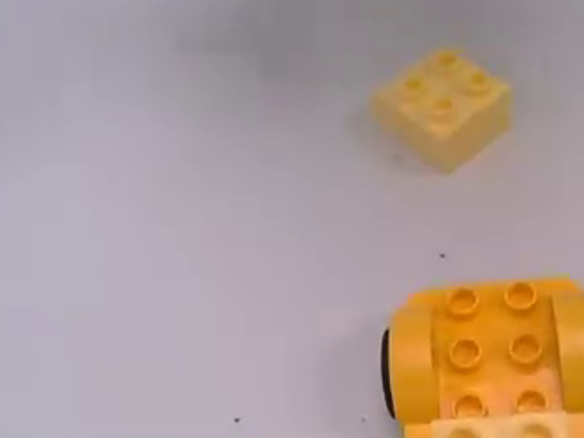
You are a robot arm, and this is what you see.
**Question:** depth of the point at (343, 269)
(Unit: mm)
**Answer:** About 238 mm from the camera.

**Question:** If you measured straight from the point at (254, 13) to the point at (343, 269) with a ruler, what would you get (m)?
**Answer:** My estimate is 0.160 m.

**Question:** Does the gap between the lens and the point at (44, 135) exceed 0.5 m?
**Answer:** Nope.

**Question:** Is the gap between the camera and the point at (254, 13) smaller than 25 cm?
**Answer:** Nope.

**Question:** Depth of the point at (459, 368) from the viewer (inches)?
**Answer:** It's 6.9 in away.

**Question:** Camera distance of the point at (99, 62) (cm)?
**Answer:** Looks like 35.7 cm.

